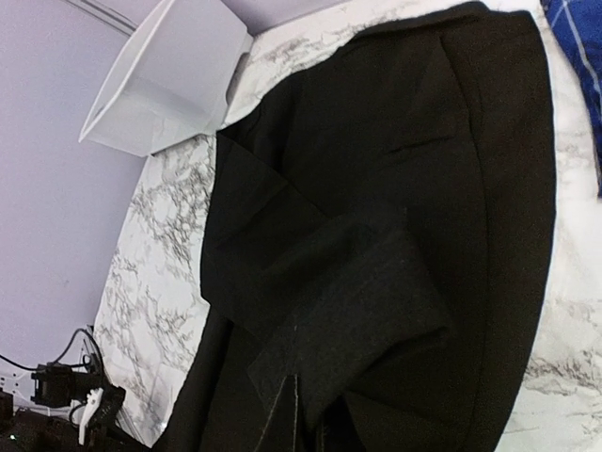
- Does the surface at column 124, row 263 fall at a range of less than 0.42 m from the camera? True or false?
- false
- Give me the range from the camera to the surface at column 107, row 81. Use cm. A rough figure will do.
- around 60 cm
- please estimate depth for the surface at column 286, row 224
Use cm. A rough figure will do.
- around 30 cm
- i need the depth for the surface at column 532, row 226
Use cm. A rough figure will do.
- around 17 cm
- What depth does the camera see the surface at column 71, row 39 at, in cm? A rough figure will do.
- around 55 cm
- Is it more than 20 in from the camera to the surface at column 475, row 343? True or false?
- false
